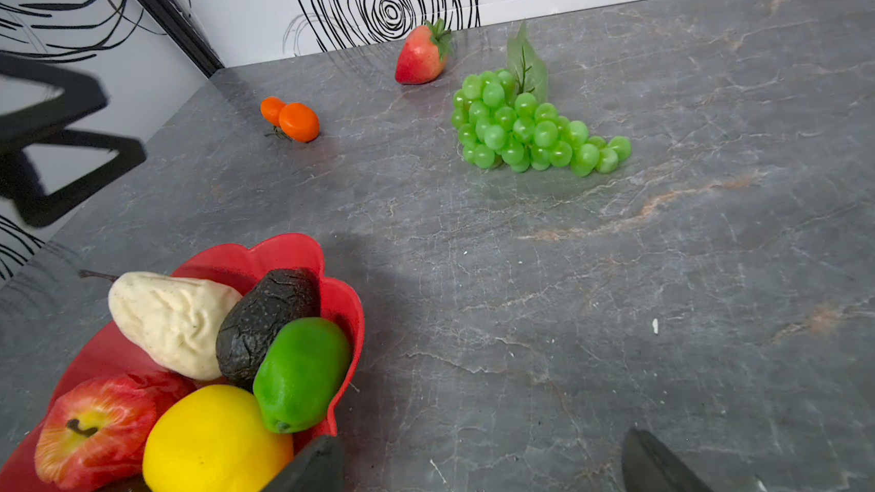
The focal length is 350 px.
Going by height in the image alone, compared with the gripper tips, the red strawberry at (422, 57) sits higher.
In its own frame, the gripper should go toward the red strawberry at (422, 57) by 6 cm left and 10 cm up.
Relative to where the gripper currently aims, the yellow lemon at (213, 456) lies 14 cm left and 8 cm down.
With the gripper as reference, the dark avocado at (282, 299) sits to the left.
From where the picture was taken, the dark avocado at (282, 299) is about 23 cm away.
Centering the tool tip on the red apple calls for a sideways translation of 22 cm left.
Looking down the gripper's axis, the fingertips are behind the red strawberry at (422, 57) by 39 cm.
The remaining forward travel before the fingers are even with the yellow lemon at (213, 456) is 5 cm.
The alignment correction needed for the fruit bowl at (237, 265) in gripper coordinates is 20 cm left and 5 cm down.
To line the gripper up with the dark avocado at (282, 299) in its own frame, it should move 13 cm left and 5 cm down.
